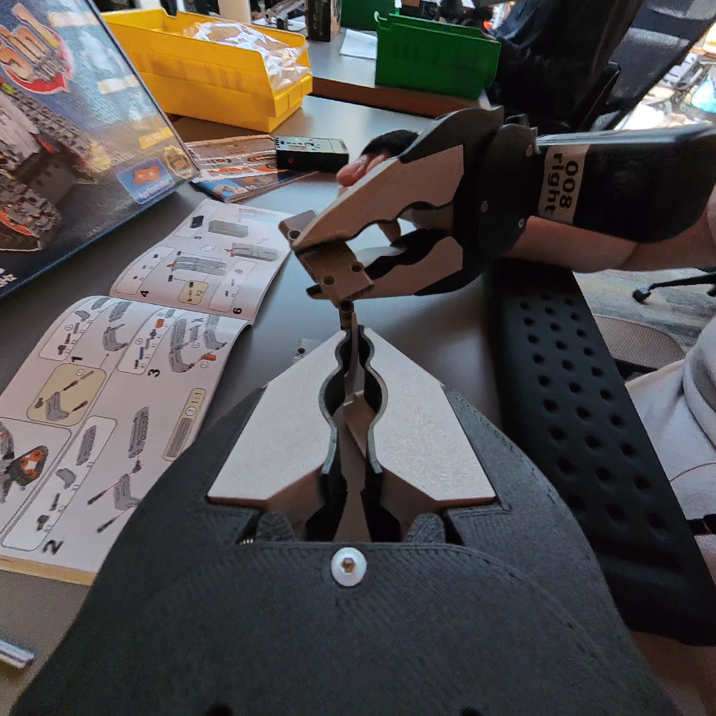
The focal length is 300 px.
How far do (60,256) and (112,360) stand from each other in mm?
110

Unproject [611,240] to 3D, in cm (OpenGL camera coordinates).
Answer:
(25.6, 11.9, -30.4)

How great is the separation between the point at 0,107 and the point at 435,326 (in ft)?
1.180

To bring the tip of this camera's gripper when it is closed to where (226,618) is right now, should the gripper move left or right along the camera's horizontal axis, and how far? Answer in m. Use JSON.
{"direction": "left", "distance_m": 0.019}

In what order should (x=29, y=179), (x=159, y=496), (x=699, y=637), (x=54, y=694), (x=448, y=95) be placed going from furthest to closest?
(x=448, y=95)
(x=29, y=179)
(x=699, y=637)
(x=159, y=496)
(x=54, y=694)

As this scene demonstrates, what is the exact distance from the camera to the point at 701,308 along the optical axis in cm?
158.1

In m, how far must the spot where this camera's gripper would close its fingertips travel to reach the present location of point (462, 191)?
0.106

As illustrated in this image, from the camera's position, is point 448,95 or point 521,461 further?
point 448,95

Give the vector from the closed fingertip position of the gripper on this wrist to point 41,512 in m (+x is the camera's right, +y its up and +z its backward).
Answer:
(-0.167, -0.096, -0.006)

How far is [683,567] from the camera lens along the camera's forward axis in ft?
0.529

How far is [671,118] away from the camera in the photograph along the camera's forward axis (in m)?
3.266

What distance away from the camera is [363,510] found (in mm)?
178

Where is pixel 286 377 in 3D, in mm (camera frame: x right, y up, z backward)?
(-24, -7, -101)

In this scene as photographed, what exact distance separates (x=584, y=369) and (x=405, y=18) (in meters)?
1.032

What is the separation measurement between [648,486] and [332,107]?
2.660ft

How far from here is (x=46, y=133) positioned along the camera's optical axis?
0.755 feet

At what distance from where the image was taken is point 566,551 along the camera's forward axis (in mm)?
55

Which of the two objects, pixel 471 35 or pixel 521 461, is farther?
pixel 471 35

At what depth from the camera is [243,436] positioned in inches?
3.11

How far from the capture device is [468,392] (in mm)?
239

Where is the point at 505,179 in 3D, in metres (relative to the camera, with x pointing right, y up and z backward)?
(0.086, 0.105, -0.176)

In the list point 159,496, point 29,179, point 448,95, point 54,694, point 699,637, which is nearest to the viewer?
point 54,694

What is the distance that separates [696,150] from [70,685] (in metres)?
0.227

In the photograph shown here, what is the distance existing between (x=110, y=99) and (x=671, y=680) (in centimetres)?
55.3

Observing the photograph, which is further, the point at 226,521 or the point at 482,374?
the point at 482,374

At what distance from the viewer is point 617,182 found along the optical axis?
0.473 feet

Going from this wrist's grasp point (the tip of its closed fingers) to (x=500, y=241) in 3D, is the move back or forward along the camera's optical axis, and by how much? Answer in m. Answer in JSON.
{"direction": "forward", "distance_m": 0.045}
